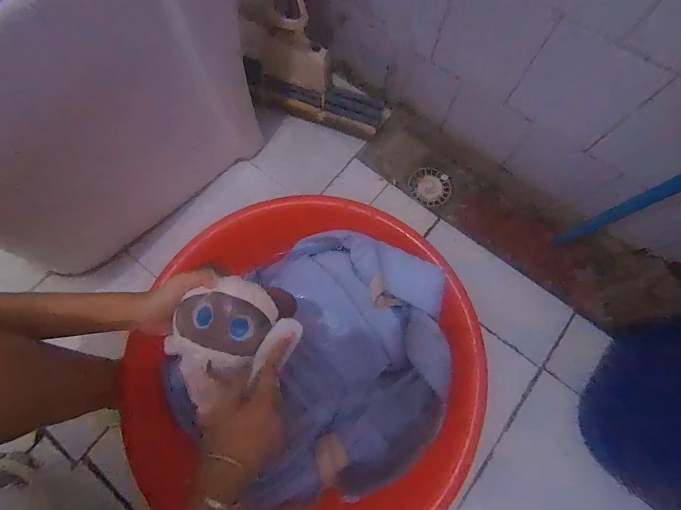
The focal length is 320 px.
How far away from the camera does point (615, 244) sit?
2.002ft

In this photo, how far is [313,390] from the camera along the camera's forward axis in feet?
1.649

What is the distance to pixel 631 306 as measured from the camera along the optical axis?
0.582 m

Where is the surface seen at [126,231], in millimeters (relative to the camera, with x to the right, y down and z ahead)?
(-409, -44, 607)

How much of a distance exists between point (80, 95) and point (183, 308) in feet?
1.067

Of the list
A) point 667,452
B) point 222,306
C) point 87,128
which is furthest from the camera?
point 667,452

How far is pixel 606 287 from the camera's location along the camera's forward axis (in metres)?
0.611

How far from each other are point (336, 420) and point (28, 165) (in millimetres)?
574

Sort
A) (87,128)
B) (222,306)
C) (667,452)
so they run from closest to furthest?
(222,306) < (87,128) < (667,452)

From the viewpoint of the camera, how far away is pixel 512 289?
2.050ft

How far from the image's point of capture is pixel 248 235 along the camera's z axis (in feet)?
1.684

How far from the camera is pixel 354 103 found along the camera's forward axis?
68.4cm

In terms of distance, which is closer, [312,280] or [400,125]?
[312,280]

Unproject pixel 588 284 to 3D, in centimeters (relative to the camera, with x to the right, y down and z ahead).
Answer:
(48.9, 5.8, 62.7)

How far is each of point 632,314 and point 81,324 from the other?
856mm

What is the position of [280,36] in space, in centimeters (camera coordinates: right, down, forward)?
(-10.9, -40.0, 58.2)

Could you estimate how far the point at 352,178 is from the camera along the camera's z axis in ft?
2.303

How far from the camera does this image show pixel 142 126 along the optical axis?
49.9 cm

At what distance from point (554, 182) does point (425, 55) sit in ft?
1.140

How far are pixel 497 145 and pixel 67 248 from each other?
83.4 cm

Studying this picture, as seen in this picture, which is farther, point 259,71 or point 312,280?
point 259,71

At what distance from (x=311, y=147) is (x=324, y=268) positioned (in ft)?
1.065

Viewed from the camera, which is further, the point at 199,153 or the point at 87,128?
the point at 199,153
